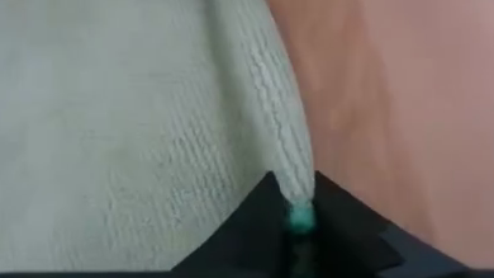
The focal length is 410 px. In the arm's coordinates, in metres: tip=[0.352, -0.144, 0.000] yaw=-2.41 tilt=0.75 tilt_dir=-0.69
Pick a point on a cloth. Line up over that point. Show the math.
Cloth: pixel (74, 113)
Spot straight below the gripper: (293, 196)
Error right in the image: about -0.073 m
Error up in the image: about 0.031 m
Image right, in the arm's axes = (cos(yaw), sin(yaw)) = (cos(-2.41), sin(-2.41)) = (-0.744, -0.668)
Image up, in the arm's axes = (-sin(yaw), cos(yaw)) = (0.668, -0.744)
Move = error right * image right + error up * image up = -0.073 * (-0.744, -0.668) + 0.031 * (0.668, -0.744) = (0.075, 0.026) m
New position = tip + move = (0.352, -0.144) + (0.075, 0.026) = (0.427, -0.118) m
Length of the move = sqrt(0.075^2 + 0.026^2) = 0.079 m
Lined up to begin with (within 0.02 m)? 0.079 >= 0.02, so no
